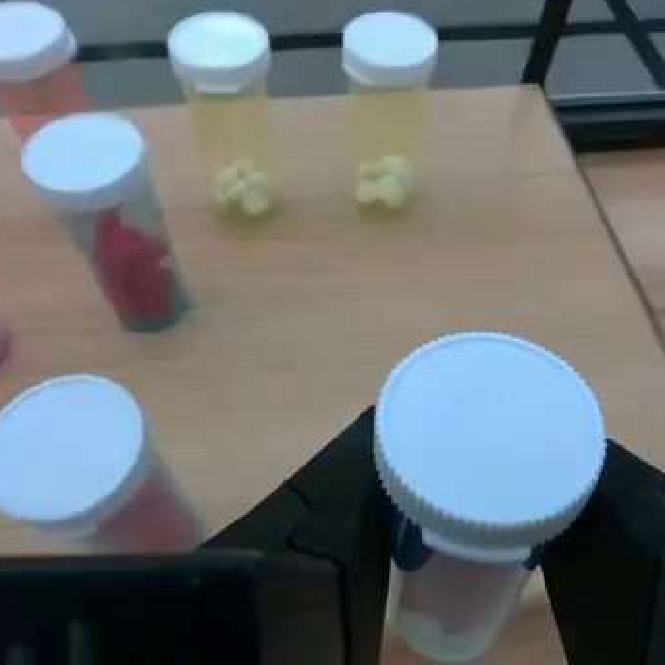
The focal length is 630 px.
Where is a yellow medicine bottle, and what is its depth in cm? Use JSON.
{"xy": [218, 39], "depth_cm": 16.7}
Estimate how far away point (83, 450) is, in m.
0.106
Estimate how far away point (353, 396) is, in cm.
18.2
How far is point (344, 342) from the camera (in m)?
0.192
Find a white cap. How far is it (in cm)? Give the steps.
Position in the image: (488, 415)
Endpoints: (376, 448), (604, 448)
Apparent size = 604 - 376 = 228 px
Actual size ≈ 2.7 cm
Depth = focal length × actual size / apparent size = 630 × 2.7 / 228 = 7.5 cm
